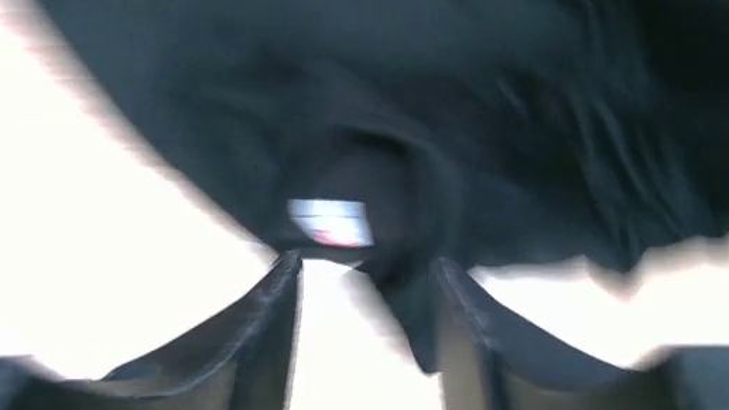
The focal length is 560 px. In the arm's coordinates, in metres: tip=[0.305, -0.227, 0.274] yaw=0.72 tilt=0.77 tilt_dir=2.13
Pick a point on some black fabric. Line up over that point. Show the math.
Black fabric: pixel (577, 43)
Spot straight below the gripper: (317, 180)
Gap right in the image ~ 0.195 m
Gap up in the image ~ 0.101 m
Image right, in the arm's axes = (cos(yaw), sin(yaw)) = (cos(0.72), sin(0.72)) = (0.752, 0.659)
Image up, in the arm's axes = (-sin(yaw), cos(yaw)) = (-0.659, 0.752)
Move = gap right * image right + gap up * image up = 0.195 * (0.752, 0.659) + 0.101 * (-0.659, 0.752) = (0.080, 0.204) m
Target = tip + move = (0.305, -0.227) + (0.080, 0.204) = (0.385, -0.023) m
Distance to move = sqrt(0.080**2 + 0.204**2) = 0.219 m
Already lined up (within 0.02 m)? 0.219 >= 0.02, so no
